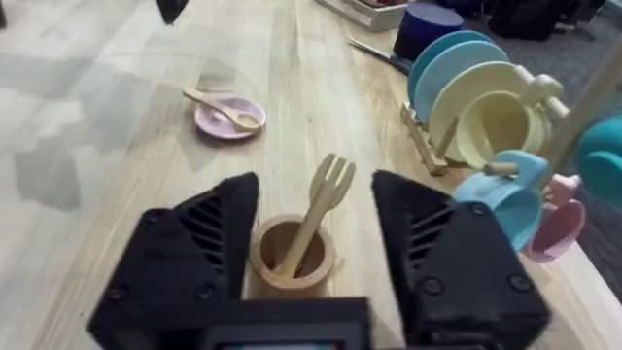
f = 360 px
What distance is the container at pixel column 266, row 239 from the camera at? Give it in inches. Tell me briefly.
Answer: Maybe 9 inches.
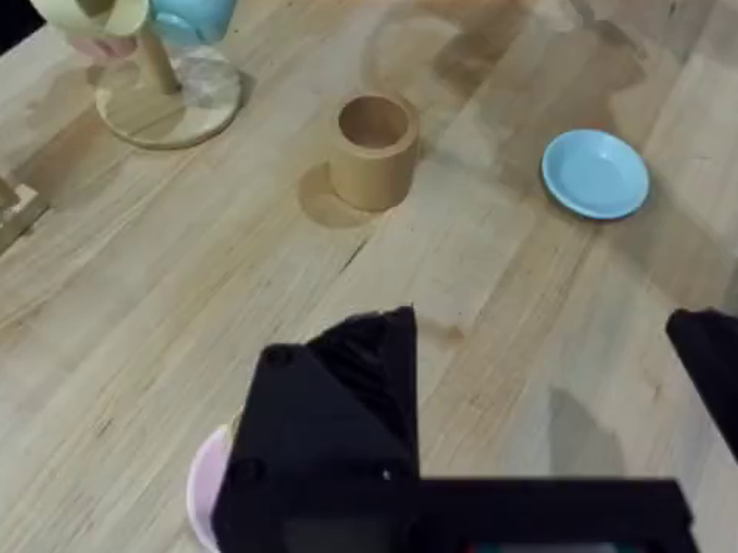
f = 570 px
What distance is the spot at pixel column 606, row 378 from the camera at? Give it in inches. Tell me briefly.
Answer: Maybe 13 inches.
